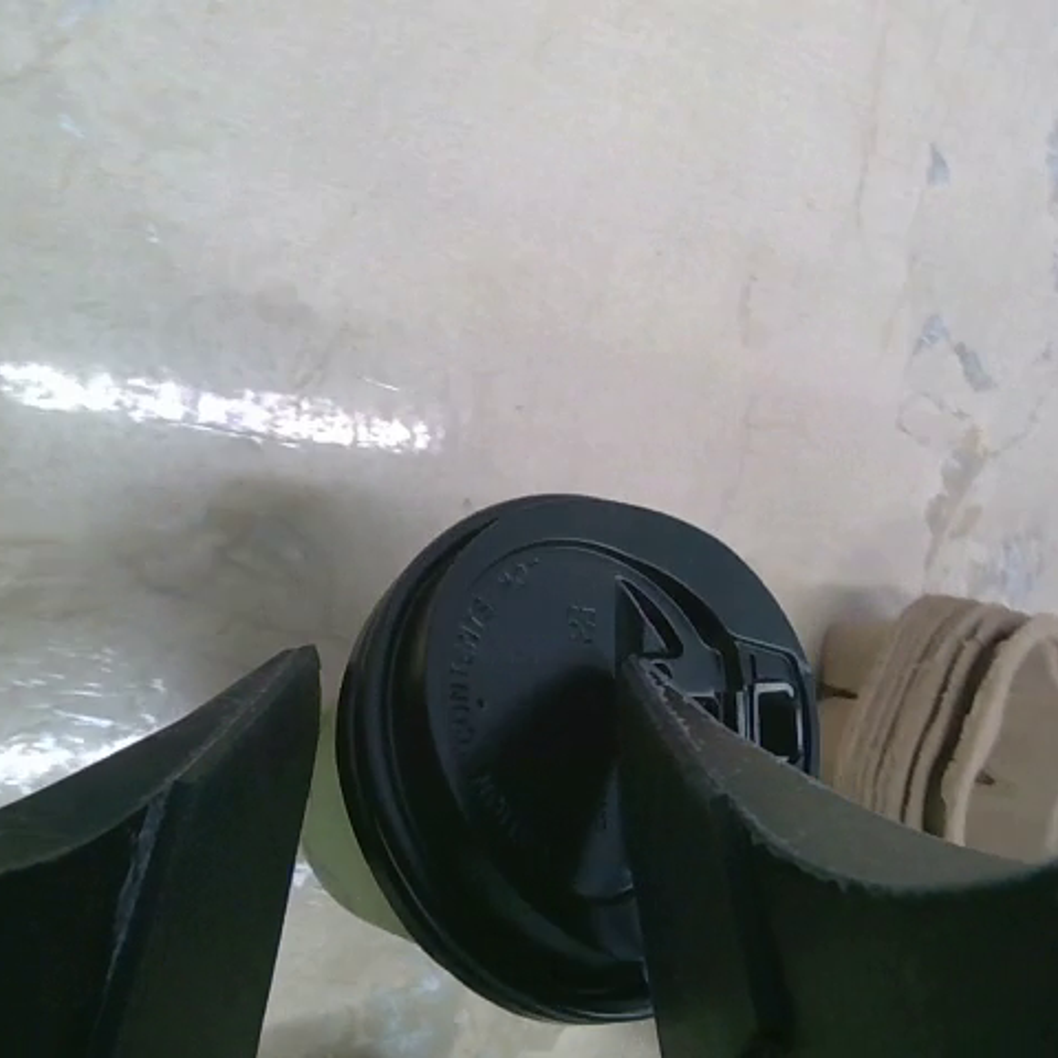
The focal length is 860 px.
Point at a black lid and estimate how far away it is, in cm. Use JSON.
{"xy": [477, 726], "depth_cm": 13.4}
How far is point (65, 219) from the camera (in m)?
0.19
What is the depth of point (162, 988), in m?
0.08
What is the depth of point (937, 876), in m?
0.06
